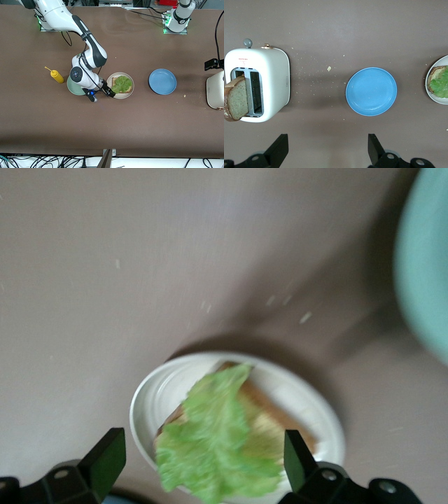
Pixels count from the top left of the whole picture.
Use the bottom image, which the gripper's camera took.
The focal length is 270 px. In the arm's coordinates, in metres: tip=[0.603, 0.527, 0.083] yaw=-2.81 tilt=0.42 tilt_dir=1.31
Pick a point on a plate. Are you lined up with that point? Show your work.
Plate: at (156, 391)
Spot straight below the gripper: (232, 371)
Error right in the image ≈ -0.077 m
Error up in the image ≈ -0.038 m
Image right, in the arm's axes = (cos(yaw), sin(yaw)) = (cos(-2.81), sin(-2.81)) = (-0.946, -0.326)
Image up, in the arm's axes = (-sin(yaw), cos(yaw)) = (0.326, -0.946)
Move = error right × image right + error up × image up = -0.077 × (-0.946, -0.326) + (-0.038) × (0.326, -0.946) = (0.060, 0.061) m
Goal = tip + move = (0.603, 0.527) + (0.060, 0.061) = (0.663, 0.588) m
Length of the move = √(0.060² + 0.061²) = 0.086 m
Lined up (within 0.02 m)? 0.086 ≥ 0.02, so no
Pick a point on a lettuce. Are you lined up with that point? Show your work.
Lettuce: at (216, 448)
Spot straight below the gripper: (232, 371)
Error right in the image ≈ -0.012 m
Error up in the image ≈ -0.076 m
Image right, in the arm's axes = (cos(yaw), sin(yaw)) = (cos(-2.81), sin(-2.81)) = (-0.946, -0.326)
Image up, in the arm's axes = (-sin(yaw), cos(yaw)) = (0.326, -0.946)
Move = error right × image right + error up × image up = -0.012 × (-0.946, -0.326) + (-0.076) × (0.326, -0.946) = (-0.013, 0.076) m
Goal = tip + move = (0.603, 0.527) + (-0.013, 0.076) = (0.590, 0.603) m
Length of the move = √((-0.013)² + 0.076²) = 0.077 m
Lined up (within 0.02 m)? 0.077 ≥ 0.02, so no
